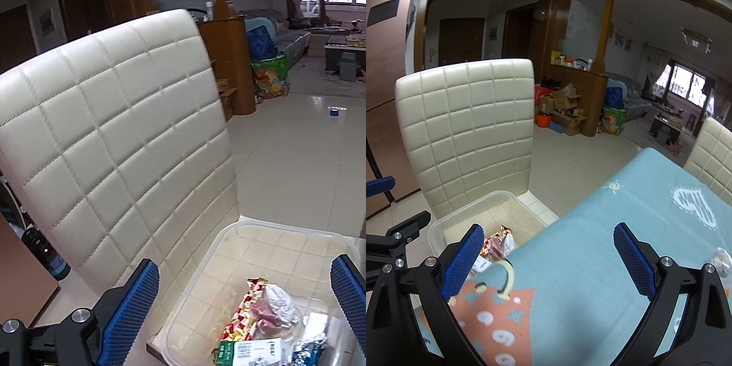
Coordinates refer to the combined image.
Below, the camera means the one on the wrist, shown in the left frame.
Prompt: the camera and the small carton located at column 254, row 356 more than 70 centimetres apart?
Response: No.

Prompt: Where along the depth axis is the point at column 209, row 154, counting from the camera (centimeters)?
Response: 51.1 centimetres.

Prompt: What's nearer the camera in this picture, the point at column 210, row 340 or the point at column 253, row 132?
Response: The point at column 210, row 340.

Prompt: Estimate the distance that separates the point at column 209, row 154 and the small carton located at column 254, row 356. Report lengths in centimeters.
Response: 36.1 centimetres.

Prompt: Find the depth of the point at column 233, row 340. Report lengths in centimeters.
Response: 41.0 centimetres.

